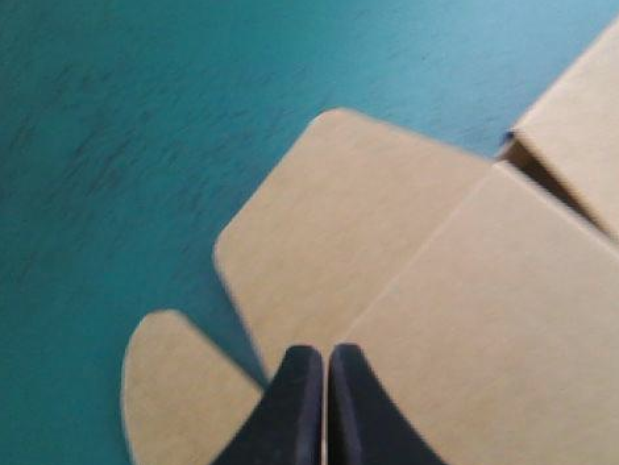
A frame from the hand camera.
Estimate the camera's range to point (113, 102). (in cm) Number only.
47.8
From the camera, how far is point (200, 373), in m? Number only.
0.398
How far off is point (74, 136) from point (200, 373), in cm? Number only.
20.0
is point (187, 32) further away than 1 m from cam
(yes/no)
No.
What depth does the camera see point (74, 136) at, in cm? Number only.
47.2
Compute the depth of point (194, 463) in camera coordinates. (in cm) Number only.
38.2
